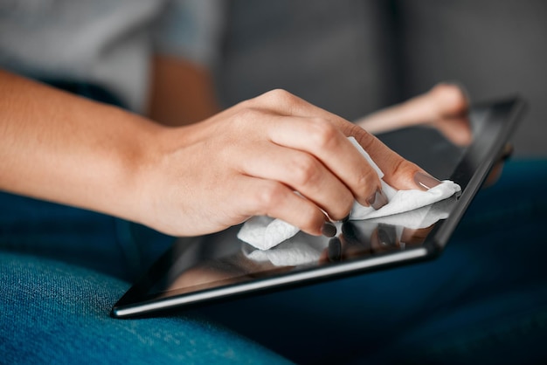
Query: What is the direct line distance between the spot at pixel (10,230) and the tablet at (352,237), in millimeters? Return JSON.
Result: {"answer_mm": 299}
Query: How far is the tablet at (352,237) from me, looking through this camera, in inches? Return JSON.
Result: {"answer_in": 17.1}
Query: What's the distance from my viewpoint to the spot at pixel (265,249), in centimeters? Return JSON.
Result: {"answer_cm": 45.6}
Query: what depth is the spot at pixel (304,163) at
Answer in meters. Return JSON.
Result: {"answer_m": 0.429}
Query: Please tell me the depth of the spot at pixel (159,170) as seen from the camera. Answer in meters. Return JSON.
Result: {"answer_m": 0.489}
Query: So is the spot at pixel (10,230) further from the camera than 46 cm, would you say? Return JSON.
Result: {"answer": true}
